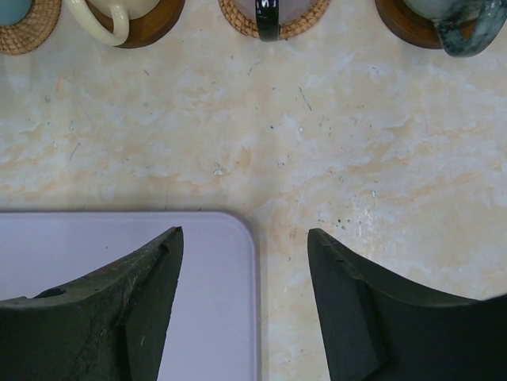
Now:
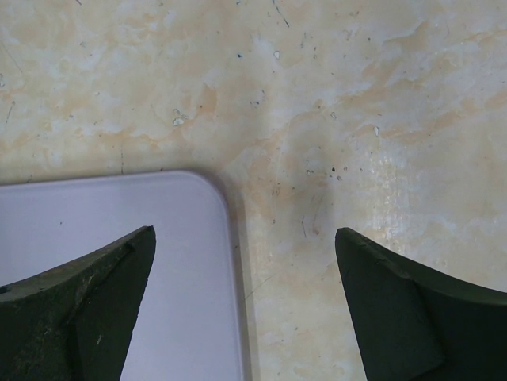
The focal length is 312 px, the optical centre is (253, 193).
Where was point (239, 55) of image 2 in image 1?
[271, 127]
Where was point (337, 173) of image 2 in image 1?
[341, 224]
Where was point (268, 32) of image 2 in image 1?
[295, 113]
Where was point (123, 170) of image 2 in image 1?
[166, 207]
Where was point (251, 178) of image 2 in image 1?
[273, 222]
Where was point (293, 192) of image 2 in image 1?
[306, 236]
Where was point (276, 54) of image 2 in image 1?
[300, 129]
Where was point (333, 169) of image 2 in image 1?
[339, 220]
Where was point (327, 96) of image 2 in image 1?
[337, 164]
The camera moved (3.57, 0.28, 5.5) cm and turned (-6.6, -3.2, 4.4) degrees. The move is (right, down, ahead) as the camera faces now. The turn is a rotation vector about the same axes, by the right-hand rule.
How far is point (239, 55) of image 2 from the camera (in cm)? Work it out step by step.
In image 1: (271, 127)
Lens distortion: small
Corrected for the turn = (271, 127) rotated by (6.6, 3.2, -4.4) degrees = (283, 86)
Disparity in x = 283 - 239 = 44 px
Pixels from centre = 283 - 253 = 30 px
Depth = (focal length * move right - pixels from centre * move ahead) / disparity = (312 * 3.57 - 30 * 5.5) / 44 = (1113.84 - 165) / 44 = 948.84 / 44 = 21.6 cm
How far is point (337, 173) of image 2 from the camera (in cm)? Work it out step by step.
In image 1: (341, 224)
Lens distortion: small
Corrected for the turn = (341, 224) rotated by (6.6, 3.2, -4.4) degrees = (361, 181)
Disparity in x = 361 - 337 = 24 px
Pixels from centre = 361 - 253 = 108 px
Depth = (focal length * move right - pixels from centre * move ahead) / disparity = (312 * 3.57 - 108 * 5.5) / 24 = (1113.84 - 594) / 24 = 519.84 / 24 = 21.7 cm
